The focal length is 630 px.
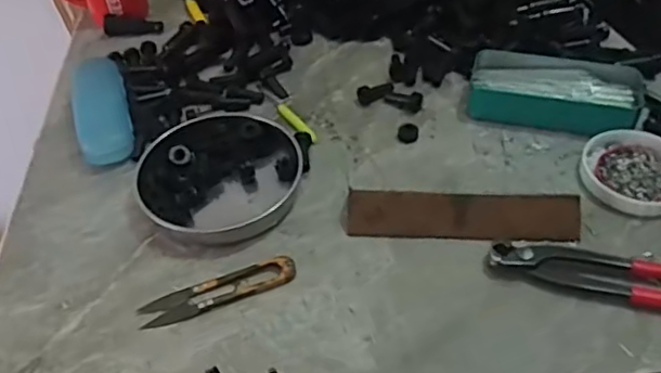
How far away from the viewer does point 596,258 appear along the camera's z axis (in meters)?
0.470

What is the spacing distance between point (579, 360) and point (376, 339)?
13.7cm

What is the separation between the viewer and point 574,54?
2.106 feet

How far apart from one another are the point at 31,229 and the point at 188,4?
14.78 inches

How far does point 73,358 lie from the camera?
1.461ft

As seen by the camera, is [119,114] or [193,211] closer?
[193,211]

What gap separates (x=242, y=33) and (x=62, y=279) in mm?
356

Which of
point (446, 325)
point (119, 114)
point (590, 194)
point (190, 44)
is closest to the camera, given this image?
point (446, 325)

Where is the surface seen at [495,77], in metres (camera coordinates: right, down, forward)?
(0.166, -0.109, 0.630)

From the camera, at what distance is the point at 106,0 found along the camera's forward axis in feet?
2.444

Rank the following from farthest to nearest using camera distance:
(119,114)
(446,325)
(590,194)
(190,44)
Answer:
(190,44) → (119,114) → (590,194) → (446,325)

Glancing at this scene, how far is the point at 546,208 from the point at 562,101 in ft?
0.463

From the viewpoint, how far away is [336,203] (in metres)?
0.536

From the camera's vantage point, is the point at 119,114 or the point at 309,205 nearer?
the point at 309,205

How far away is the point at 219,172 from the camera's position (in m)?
0.559

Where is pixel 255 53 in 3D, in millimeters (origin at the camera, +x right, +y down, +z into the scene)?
(-85, -151, 710)

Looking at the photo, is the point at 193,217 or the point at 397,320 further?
the point at 193,217

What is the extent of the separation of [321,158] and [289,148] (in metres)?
0.032

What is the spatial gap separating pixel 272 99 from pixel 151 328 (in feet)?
0.916

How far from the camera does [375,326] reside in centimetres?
45.0

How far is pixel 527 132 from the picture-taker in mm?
592

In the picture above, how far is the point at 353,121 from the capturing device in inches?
24.32

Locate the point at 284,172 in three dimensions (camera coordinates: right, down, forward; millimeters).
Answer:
(-41, -12, 556)
